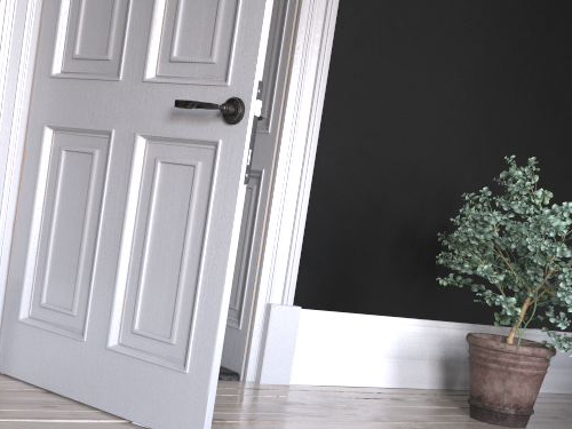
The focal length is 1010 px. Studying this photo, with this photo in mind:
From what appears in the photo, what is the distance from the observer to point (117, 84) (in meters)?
3.34

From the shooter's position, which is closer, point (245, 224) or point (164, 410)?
point (164, 410)

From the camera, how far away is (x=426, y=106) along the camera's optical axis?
4654 millimetres

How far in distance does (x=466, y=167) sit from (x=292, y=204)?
1006mm

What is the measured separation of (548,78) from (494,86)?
1.21ft

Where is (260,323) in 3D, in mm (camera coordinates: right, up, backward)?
(-108, -458, -4251)

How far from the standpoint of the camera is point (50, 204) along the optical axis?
3545 millimetres

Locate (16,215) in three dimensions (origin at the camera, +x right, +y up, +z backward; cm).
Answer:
(-95, -1, -364)

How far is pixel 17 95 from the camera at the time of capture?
3611 millimetres

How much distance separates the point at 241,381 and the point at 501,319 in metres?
1.16

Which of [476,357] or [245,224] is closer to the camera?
[476,357]

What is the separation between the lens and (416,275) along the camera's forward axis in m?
4.71

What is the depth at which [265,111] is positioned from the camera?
443cm

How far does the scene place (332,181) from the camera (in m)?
4.40

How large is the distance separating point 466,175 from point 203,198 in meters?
2.09

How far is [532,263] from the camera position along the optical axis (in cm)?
427

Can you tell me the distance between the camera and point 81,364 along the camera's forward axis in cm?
333

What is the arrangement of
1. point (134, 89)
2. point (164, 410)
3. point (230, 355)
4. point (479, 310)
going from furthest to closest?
point (479, 310), point (230, 355), point (134, 89), point (164, 410)

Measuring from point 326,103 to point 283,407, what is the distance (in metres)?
1.34

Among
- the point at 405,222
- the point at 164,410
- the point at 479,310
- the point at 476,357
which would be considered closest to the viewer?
the point at 164,410

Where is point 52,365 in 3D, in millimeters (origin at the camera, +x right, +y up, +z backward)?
(-791, -512, -3428)

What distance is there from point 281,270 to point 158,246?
1.19m

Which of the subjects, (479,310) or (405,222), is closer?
(405,222)
